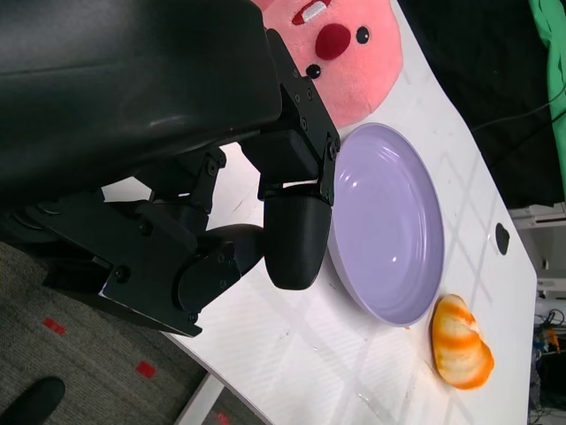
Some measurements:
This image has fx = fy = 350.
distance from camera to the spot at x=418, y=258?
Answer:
40.5 centimetres.
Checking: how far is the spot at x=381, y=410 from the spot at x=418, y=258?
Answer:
16.7 centimetres.
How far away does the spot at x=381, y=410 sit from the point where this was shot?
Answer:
32.9 centimetres.
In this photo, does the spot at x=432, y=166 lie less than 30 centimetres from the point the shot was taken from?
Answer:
No.
